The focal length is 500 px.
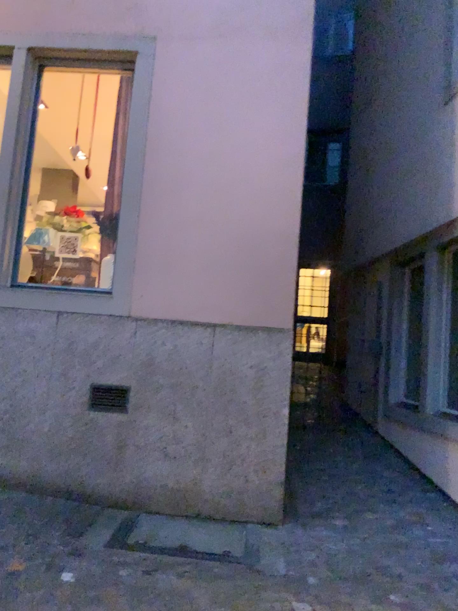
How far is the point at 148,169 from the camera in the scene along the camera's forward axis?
4.07 metres

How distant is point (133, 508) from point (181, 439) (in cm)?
59

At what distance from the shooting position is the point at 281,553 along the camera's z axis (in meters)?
3.14

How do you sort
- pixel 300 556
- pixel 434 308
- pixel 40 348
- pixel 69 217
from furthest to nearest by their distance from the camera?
pixel 434 308 > pixel 69 217 > pixel 40 348 > pixel 300 556

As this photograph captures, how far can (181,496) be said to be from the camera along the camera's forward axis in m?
3.68

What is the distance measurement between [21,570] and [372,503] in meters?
2.62

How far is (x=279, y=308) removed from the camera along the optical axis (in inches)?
153

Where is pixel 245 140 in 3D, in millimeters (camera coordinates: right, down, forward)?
(142, -1269, 4051)

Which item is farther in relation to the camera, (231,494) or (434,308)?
(434,308)

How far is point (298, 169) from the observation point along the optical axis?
402 centimetres

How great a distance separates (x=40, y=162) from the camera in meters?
4.49

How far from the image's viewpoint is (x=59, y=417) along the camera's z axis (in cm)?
382

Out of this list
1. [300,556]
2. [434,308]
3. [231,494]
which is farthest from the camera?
[434,308]

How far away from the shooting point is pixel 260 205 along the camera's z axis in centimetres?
398

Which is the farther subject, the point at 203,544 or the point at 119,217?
the point at 119,217

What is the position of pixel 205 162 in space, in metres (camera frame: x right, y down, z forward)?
(-0.18, -1.10, 4.05)

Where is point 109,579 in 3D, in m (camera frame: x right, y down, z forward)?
(-0.60, 1.44, 2.58)

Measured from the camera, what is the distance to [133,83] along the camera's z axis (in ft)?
13.7

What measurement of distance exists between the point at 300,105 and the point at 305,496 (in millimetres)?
3178

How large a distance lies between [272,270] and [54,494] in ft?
7.66

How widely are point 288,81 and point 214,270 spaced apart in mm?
1667

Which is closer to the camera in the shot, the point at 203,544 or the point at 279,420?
the point at 203,544

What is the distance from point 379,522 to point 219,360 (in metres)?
1.65
